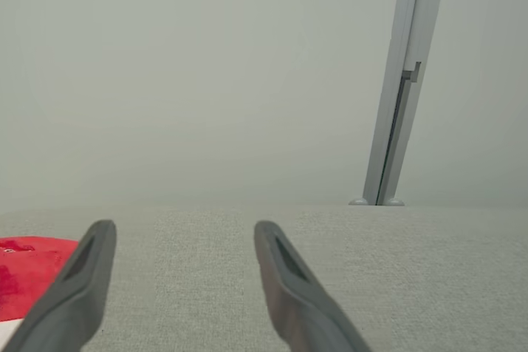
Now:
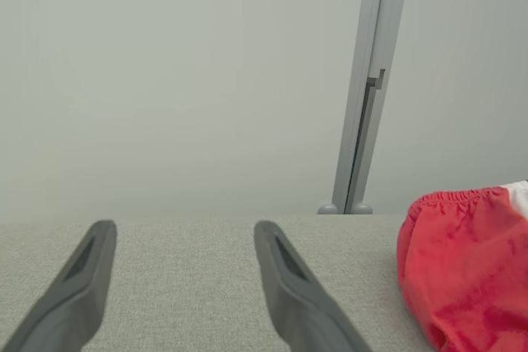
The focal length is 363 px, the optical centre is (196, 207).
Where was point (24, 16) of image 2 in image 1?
[64, 11]
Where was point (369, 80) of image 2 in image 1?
[404, 73]
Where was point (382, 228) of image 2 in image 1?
[413, 219]
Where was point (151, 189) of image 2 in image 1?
[182, 179]
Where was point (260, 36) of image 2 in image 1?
[293, 28]
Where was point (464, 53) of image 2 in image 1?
[503, 45]
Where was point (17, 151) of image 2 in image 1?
[55, 140]
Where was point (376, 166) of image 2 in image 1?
[409, 159]
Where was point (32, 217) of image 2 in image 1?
[67, 205]
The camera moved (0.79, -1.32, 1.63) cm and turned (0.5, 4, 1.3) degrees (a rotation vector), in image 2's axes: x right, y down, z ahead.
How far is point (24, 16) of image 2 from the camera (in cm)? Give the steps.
In image 1: (64, 11)
Lens distortion: small
With the camera's turn undone = (64, 11) rotated by (-0.5, -4, -1.3) degrees = (31, 13)
Shift in x = 31 - 24 = 7 px, too small to triangulate
Depth by eye ~ 61.1 cm
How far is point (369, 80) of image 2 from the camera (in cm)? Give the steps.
In image 1: (404, 73)
Lens distortion: small
With the camera's turn undone = (404, 73) rotated by (-0.5, -4, -1.3) degrees = (368, 77)
Shift in y = 77 - 80 = -3 px, too small to triangulate
Depth by eye ~ 65.0 cm
